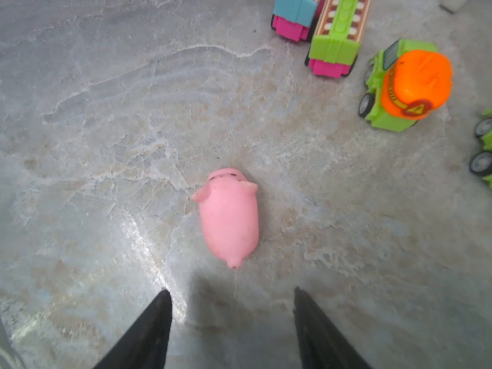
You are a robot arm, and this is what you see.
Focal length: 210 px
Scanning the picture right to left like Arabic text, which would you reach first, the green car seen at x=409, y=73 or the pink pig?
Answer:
The green car
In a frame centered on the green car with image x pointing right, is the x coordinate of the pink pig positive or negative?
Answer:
Negative
